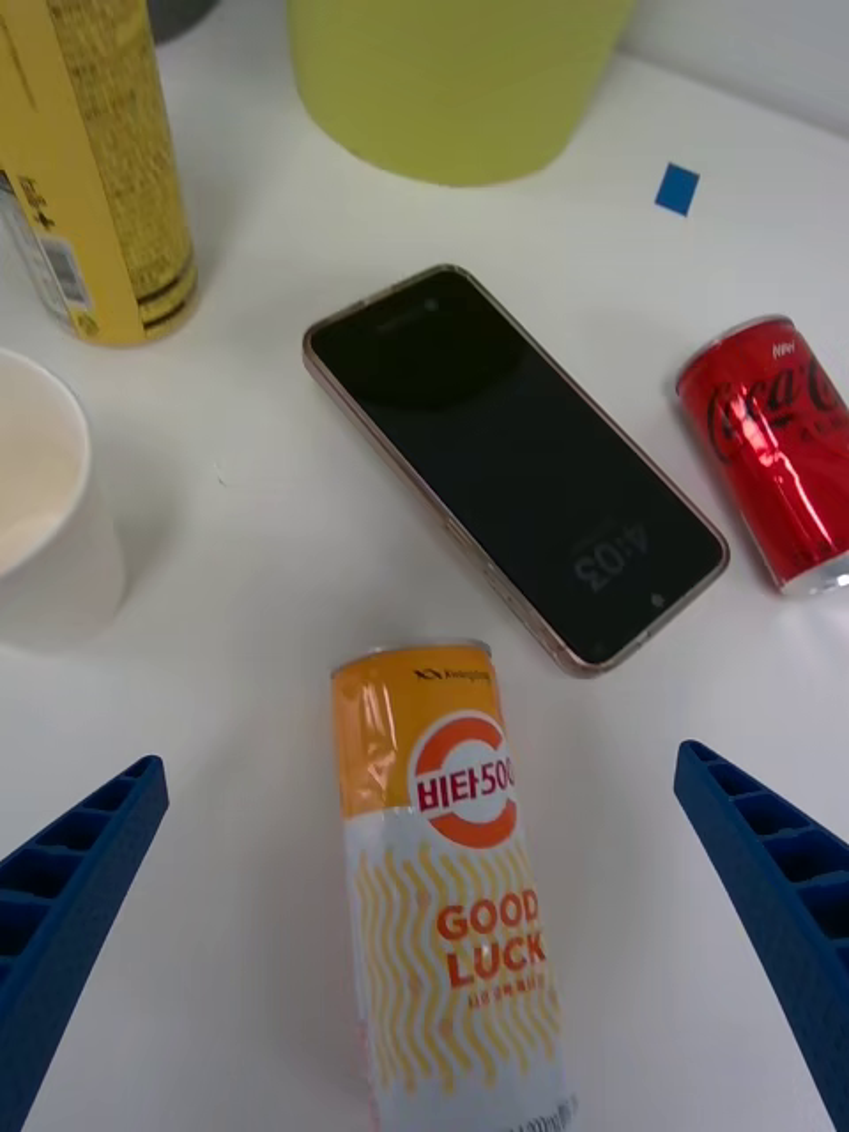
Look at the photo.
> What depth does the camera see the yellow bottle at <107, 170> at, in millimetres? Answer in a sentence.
The z-distance from the camera to the yellow bottle at <107, 170> is 214 millimetres.
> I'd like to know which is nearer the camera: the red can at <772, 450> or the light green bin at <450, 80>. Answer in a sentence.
From the camera's viewpoint, the closer of the red can at <772, 450> and the light green bin at <450, 80> is the red can.
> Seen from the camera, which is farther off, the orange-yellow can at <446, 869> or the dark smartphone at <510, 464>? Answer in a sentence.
Depth comparison of the orange-yellow can at <446, 869> and the dark smartphone at <510, 464>: the farther is the dark smartphone.
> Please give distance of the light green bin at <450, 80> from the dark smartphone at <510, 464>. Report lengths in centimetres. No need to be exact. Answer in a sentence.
The distance separating the light green bin at <450, 80> and the dark smartphone at <510, 464> is roughly 19 centimetres.
